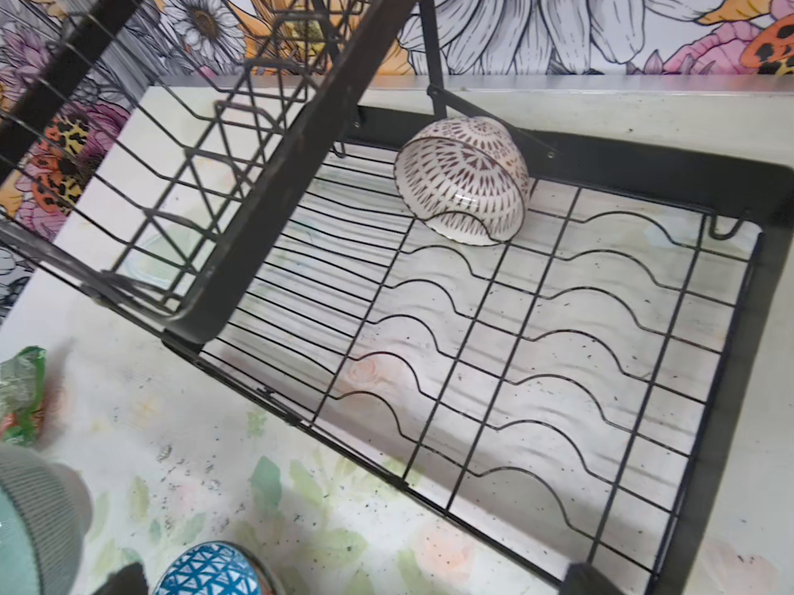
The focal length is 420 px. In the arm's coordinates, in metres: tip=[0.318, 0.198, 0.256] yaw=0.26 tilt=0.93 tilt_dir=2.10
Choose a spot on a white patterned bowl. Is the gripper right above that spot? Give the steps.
White patterned bowl: at (461, 174)
Spot straight below the gripper: (464, 558)
Offset right in the image ≈ 0.034 m
Offset up in the image ≈ 0.293 m
Image right, in the arm's axes = (cos(yaw), sin(yaw)) = (cos(0.26), sin(0.26)) = (0.966, 0.257)
Image up, in the arm's axes = (-sin(yaw), cos(yaw)) = (-0.257, 0.966)
Move = offset right × image right + offset up × image up = 0.034 × (0.966, 0.257) + 0.293 × (-0.257, 0.966) = (-0.042, 0.292) m
Goal = tip + move = (0.318, 0.198) + (-0.042, 0.292) = (0.276, 0.490) m
Length of the move = √((-0.042)² + 0.292²) = 0.295 m
Lined up (within 0.02 m)? 0.295 ≥ 0.02, so no
